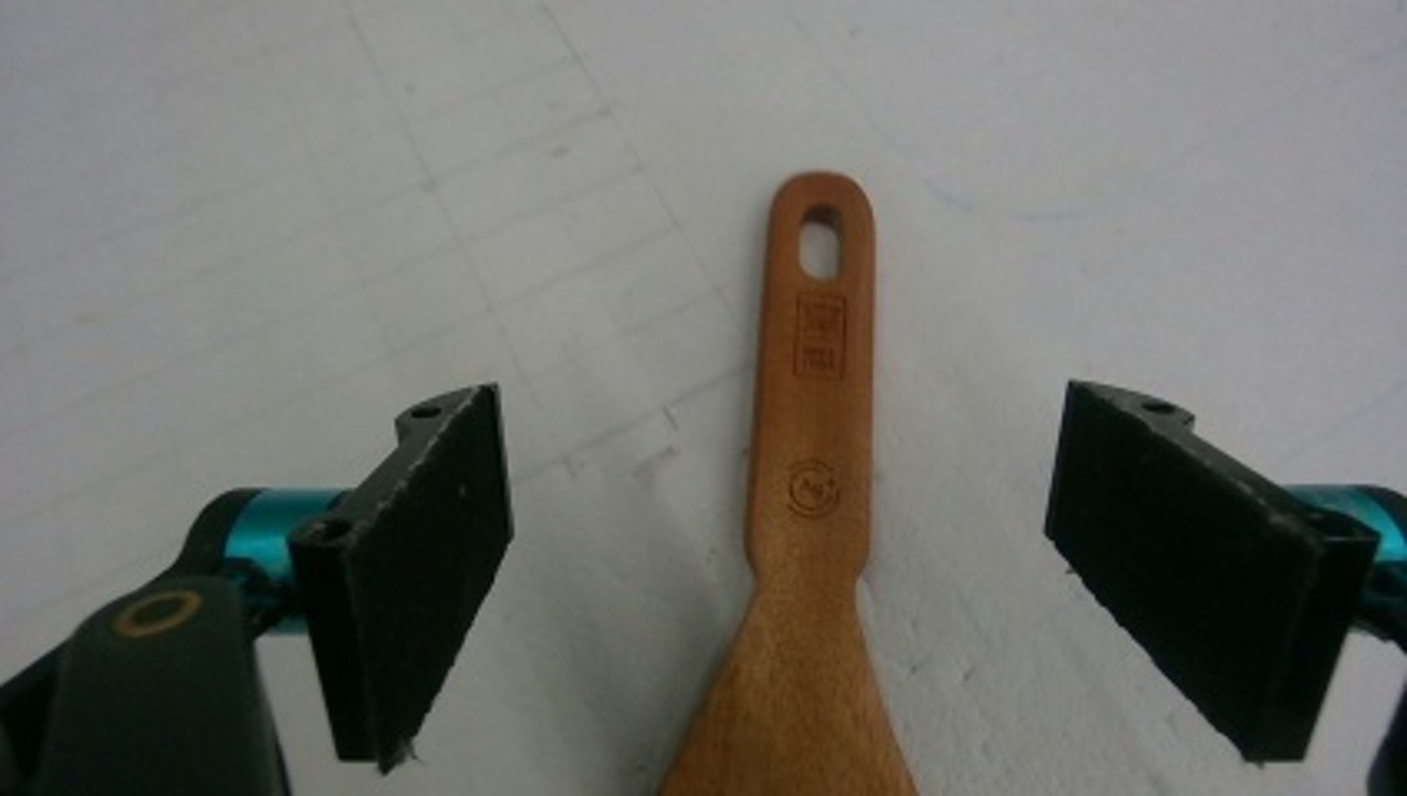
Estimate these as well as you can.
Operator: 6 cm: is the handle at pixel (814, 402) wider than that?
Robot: no
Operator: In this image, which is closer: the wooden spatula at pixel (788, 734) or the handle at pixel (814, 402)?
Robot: wooden spatula
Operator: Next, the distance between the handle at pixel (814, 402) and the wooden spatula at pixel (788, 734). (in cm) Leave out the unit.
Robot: 6.3
